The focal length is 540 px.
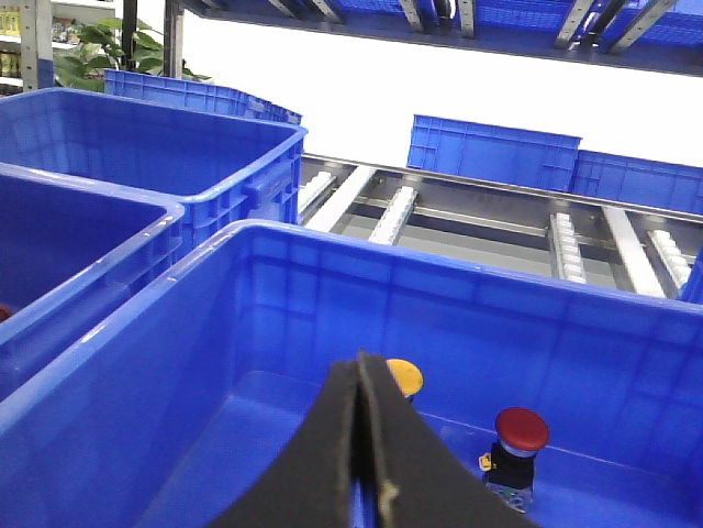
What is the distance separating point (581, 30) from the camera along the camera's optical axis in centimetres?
133.2

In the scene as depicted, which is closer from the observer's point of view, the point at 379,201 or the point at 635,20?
the point at 379,201

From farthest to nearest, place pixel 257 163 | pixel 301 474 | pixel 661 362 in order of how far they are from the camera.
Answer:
pixel 257 163 → pixel 661 362 → pixel 301 474

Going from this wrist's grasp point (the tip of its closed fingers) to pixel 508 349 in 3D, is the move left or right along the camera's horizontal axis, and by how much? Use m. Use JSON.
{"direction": "right", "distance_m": 0.122}

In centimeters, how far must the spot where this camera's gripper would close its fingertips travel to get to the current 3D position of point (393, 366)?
31.4

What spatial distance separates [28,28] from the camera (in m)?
1.578

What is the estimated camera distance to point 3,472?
24.4 cm

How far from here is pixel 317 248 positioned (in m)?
0.444

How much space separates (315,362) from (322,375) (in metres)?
0.015

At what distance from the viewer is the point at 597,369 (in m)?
0.420

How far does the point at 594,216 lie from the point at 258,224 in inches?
26.71

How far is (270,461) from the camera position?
0.429 meters

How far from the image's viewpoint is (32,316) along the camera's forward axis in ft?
1.063

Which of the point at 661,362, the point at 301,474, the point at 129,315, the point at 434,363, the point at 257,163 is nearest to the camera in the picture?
the point at 301,474

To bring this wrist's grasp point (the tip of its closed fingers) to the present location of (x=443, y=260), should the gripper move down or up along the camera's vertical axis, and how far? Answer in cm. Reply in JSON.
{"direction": "up", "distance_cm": 2.6}

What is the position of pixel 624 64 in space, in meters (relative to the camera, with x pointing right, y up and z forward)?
(0.681, 0.477, 1.377)

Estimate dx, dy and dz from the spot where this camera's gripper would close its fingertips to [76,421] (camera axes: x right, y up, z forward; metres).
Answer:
(-0.149, -0.058, 0.171)

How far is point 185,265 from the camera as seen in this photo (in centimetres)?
38.8

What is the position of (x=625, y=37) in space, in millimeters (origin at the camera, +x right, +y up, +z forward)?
(628, 499, 1264)

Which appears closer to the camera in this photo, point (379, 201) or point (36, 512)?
point (36, 512)

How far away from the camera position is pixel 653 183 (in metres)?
1.267

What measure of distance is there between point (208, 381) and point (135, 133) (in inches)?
20.04

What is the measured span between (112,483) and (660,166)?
1301 mm

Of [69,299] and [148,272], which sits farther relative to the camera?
[148,272]

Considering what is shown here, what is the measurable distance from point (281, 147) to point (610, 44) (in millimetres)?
1082

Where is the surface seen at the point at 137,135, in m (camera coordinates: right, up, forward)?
(-0.326, 0.174, 0.810)

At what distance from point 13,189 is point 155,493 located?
11.19 inches
